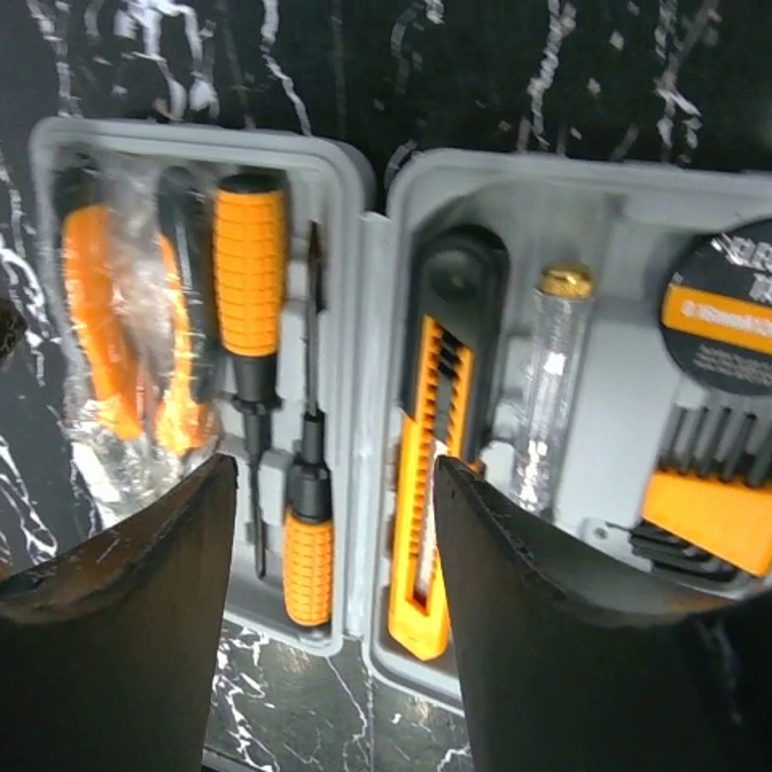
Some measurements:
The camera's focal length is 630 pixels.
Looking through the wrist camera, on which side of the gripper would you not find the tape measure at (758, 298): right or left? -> Left
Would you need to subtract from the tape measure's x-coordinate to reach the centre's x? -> Yes
